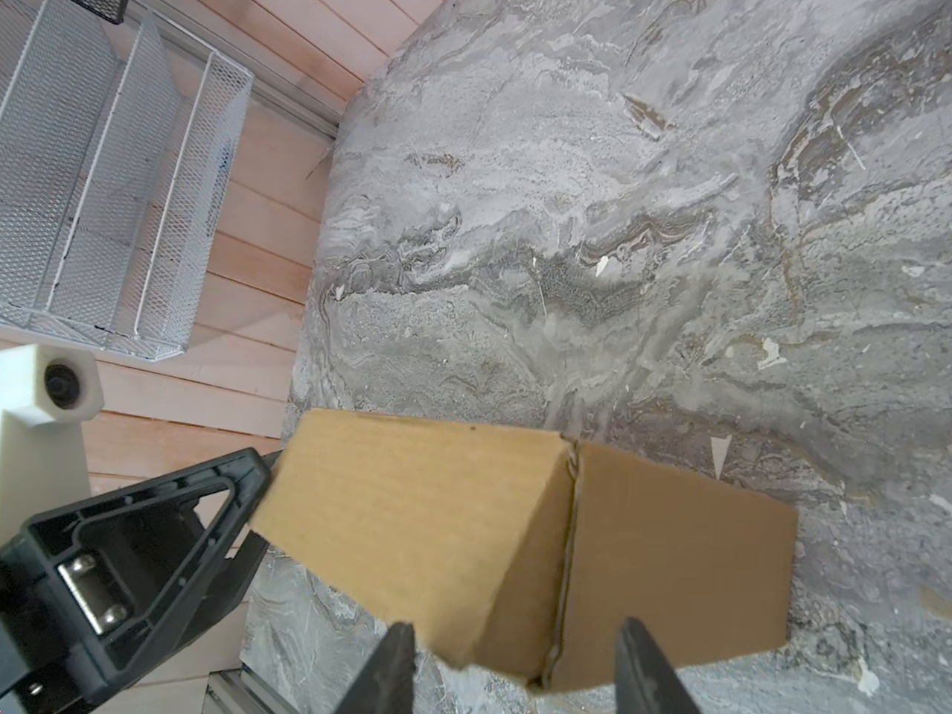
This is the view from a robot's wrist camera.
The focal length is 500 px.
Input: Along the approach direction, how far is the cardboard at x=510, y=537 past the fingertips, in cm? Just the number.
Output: 1.7
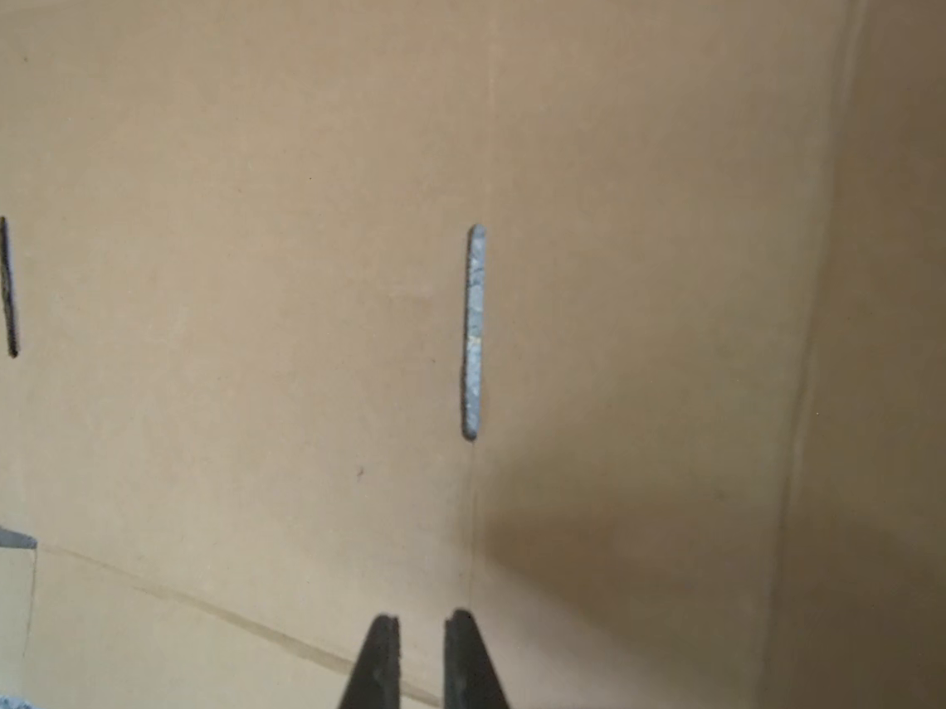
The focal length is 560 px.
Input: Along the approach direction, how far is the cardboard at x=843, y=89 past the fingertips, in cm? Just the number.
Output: 2.4
